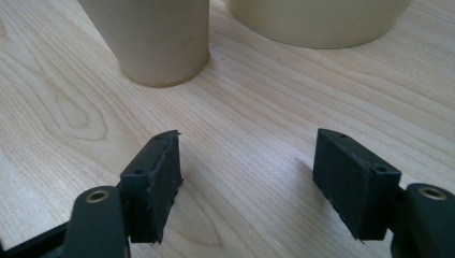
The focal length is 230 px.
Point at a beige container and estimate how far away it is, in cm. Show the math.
Position in the image: (308, 24)
Edges: (244, 24), (393, 24)
Apparent size = 393 - 244 = 149 px
True size ~ 9.5 cm
Distance = focal length * true size / apparent size = 230 * 9.5 / 149 = 14.7 cm
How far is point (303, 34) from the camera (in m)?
0.143
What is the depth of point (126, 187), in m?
0.061
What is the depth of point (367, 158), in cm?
6.5
